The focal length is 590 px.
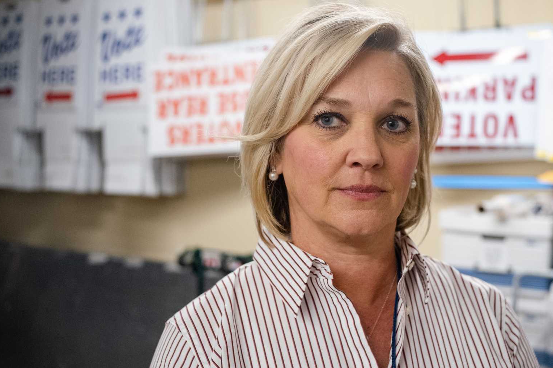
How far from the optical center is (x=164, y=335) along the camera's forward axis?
100cm

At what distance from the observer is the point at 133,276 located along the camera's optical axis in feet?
10.2

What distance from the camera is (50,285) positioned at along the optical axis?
3407mm

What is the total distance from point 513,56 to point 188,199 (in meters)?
1.93

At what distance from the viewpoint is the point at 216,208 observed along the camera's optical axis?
336 centimetres

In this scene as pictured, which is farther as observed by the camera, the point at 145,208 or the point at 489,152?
the point at 145,208

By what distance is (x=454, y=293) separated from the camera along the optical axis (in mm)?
1129

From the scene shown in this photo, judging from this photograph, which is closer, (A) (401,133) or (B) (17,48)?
(A) (401,133)

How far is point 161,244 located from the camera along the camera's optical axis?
3574 millimetres

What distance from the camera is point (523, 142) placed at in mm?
2399

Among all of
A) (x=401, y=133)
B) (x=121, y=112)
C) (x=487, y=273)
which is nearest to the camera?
(x=401, y=133)

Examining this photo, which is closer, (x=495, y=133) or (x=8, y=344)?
(x=495, y=133)

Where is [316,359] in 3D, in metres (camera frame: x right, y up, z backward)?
(0.06, -0.28, -0.95)

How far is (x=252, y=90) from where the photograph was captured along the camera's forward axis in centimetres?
109

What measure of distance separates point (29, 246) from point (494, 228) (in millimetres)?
2742

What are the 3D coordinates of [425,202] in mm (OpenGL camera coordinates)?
(320, -40, -1257)

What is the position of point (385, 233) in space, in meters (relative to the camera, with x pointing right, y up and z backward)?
(0.20, -0.09, -1.06)

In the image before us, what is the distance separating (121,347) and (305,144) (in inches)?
90.4

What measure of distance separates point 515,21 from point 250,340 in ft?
7.06

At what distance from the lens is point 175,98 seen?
300 centimetres

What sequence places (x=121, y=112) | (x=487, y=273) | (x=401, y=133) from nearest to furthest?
(x=401, y=133) < (x=487, y=273) < (x=121, y=112)

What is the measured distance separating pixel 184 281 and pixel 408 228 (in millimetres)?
1790

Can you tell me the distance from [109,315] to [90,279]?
0.29 metres
